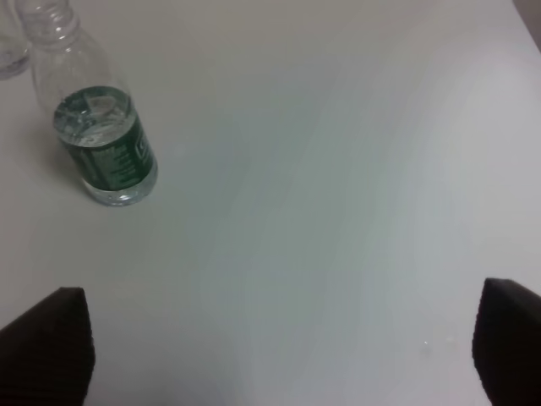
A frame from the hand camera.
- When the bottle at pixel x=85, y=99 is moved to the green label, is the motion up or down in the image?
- down
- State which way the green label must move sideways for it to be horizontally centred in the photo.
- right
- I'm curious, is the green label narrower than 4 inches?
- yes
